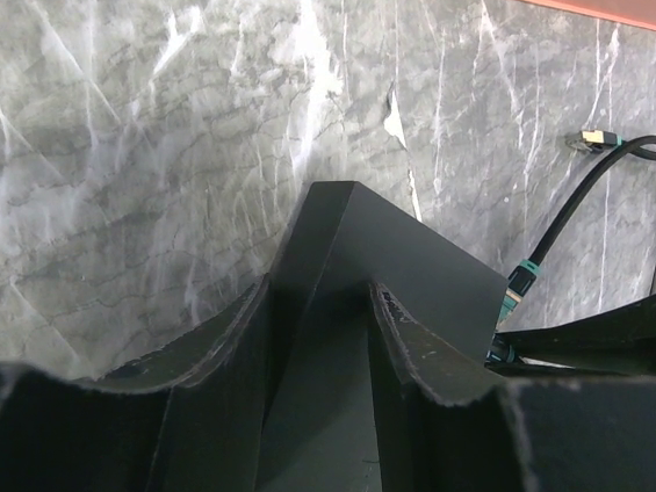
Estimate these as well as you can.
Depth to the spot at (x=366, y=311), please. About 15.4 cm.
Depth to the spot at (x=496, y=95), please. About 23.7 cm.
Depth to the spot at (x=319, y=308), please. About 14.2 cm.
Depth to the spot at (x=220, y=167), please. About 15.2 cm.
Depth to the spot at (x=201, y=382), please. About 7.1 cm.
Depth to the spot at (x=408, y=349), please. About 8.9 cm.
